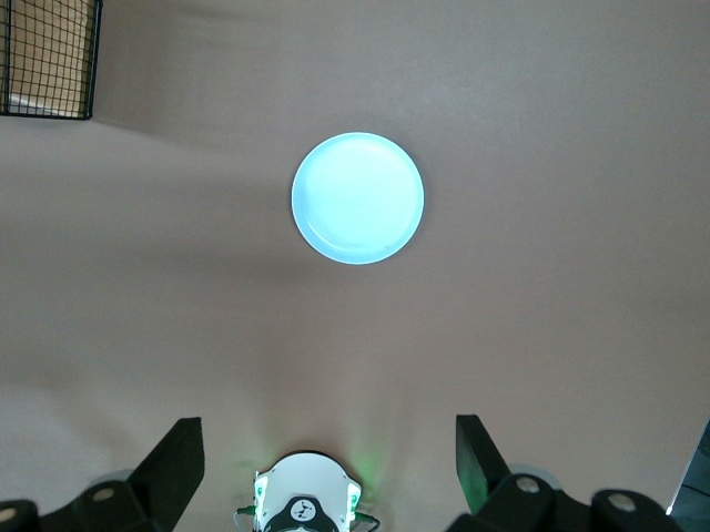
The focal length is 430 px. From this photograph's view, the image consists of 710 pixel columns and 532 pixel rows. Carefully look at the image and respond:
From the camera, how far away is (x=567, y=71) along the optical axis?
564 mm

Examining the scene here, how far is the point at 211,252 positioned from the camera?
2.088 feet

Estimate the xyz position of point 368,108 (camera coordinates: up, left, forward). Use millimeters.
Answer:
(216, -15, 578)

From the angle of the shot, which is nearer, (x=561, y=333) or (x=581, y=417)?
(x=561, y=333)

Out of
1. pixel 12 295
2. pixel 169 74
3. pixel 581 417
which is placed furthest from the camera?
pixel 581 417

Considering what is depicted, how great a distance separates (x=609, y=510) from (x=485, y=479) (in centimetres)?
3.0

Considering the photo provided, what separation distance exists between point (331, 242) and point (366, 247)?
0.05 metres

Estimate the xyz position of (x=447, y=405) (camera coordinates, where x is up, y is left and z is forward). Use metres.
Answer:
(-0.230, -0.150, 0.718)

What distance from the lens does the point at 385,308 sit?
26.19 inches

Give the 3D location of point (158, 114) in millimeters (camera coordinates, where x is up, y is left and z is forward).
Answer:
(208, 271, 579)

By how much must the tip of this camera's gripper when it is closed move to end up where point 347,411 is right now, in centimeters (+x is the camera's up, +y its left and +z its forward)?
(-18.3, 0.6, 55.7)

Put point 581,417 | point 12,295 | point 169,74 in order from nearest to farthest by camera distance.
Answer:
point 169,74 → point 12,295 → point 581,417

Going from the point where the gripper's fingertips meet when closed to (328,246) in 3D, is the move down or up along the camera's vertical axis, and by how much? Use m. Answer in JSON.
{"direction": "up", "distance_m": 0.091}

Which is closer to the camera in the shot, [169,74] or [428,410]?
[169,74]

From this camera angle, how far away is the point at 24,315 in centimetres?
66.5

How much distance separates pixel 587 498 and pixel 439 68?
30.87 inches

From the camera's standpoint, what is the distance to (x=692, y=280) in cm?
65.2

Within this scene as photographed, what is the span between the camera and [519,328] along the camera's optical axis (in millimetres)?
676

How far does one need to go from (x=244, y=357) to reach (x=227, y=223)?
0.22 metres

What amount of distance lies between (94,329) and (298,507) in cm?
42.3

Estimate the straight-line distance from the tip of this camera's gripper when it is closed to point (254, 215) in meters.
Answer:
0.50

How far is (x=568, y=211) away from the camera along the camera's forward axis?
62.0 cm

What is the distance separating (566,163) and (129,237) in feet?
2.10

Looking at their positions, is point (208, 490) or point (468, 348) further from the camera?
point (208, 490)

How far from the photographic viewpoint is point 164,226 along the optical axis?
2.048 ft

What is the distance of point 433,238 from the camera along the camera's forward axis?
63.3 cm

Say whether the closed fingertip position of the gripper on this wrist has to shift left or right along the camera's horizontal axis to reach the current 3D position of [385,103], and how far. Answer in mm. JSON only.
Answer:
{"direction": "right", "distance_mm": 48}
